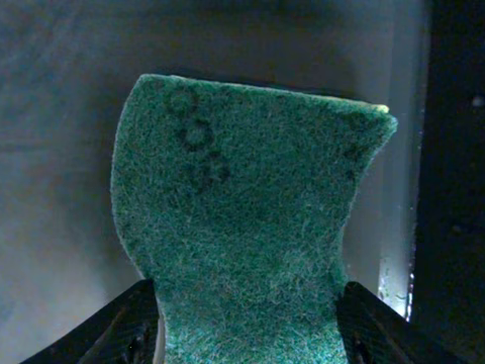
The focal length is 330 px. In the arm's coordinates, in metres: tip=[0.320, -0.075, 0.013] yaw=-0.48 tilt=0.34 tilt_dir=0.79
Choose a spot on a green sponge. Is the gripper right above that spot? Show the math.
Green sponge: pixel (247, 202)
Going straight down, the gripper lands at: (245, 298)
Error right in the picture ≈ 0.000 m
Error up in the picture ≈ 0.028 m
Picture right, in the arm's axes = (cos(yaw), sin(yaw)) = (cos(-0.48), sin(-0.48)) = (0.887, -0.462)
Picture up, in the arm's axes = (-sin(yaw), cos(yaw)) = (0.462, 0.887)
Move = error right · picture right + error up · picture up = 0.000 · (0.887, -0.462) + 0.028 · (0.462, 0.887) = (0.013, 0.025) m
Target = tip + move = (0.320, -0.075) + (0.013, 0.025) = (0.333, -0.050) m
Length of the move = √(0.013² + 0.025²) = 0.028 m
Lined up (within 0.02 m)? 0.028 ≥ 0.02, so no
